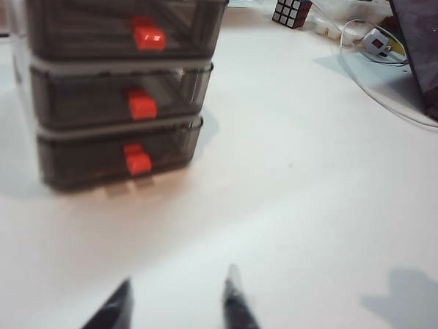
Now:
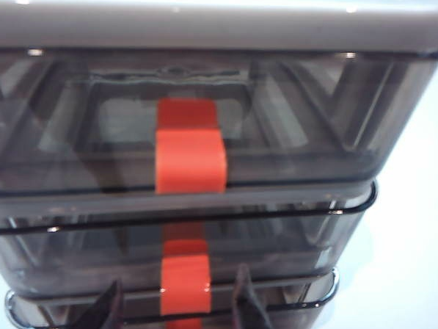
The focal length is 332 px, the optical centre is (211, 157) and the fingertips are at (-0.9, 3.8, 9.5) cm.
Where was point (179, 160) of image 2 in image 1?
[147, 39]
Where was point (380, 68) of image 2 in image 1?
[209, 6]
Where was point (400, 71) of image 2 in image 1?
[216, 8]
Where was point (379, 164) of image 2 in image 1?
[212, 53]
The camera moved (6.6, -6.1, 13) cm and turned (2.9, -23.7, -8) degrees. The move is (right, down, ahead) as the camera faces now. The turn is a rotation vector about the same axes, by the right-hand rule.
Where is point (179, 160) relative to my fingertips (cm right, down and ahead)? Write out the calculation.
In image 1: (147, 39)
Lens distortion: small
Corrected for the turn = (147, 39) rotated by (-2.9, 23.7, 8) degrees = (302, 58)
Disparity in x = 302 - 179 = 123 px
Pixels from centre = 302 - 211 = 91 px
Depth = (focal length * move right - pixels from centre * move ahead) / disparity = (332 * 6.6 - 91 * 13) / 123 = (2191.2 - 1183) / 123 = 1008.2 / 123 = 8.2 cm
Right of the camera = (x - centre x) * depth / focal length = (179 - 211) * 8.2 / 332 = -0.8 cm
Down from the camera = (y - centre y) * depth / focal length = (160 - 157) * 8.2 / 332 = 0.1 cm
Offset = (right, down, depth) - fingertips = (-0.8, 0.1, 8.2) - (-0.9, 3.8, 9.5) = (0.1, -3.7, -1.3) cm
Would the fingertips close on that exact spot? no
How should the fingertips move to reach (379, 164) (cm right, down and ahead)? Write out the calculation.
In image 1: (212, 53)
Lens distortion: small
Corrected for the turn = (212, 53) rotated by (-2.9, 23.7, 8) degrees = (372, 73)
Disparity in y = 73 - 164 = -91 px
Pixels from centre = 73 - 157 = -84 px
Depth = (focal length * move down - pixels from centre * move ahead) / disparity = (332 * (-6.1) - (-84) * 13) / (-91) = (-2025.2 - (-1092)) / (-91) = -933.2 / (-91) = 10.3 cm
Right of the camera = (x - centre x) * depth / focal length = (379 - 211) * 10.3 / 332 = 5.2 cm
Down from the camera = (y - centre y) * depth / focal length = (164 - 157) * 10.3 / 332 = 0.2 cm
Offset = (right, down, depth) - fingertips = (5.2, 0.2, 10.3) - (-0.9, 3.8, 9.5) = (6.1, -3.6, 0.8) cm
Would the fingertips close on that exact spot? no
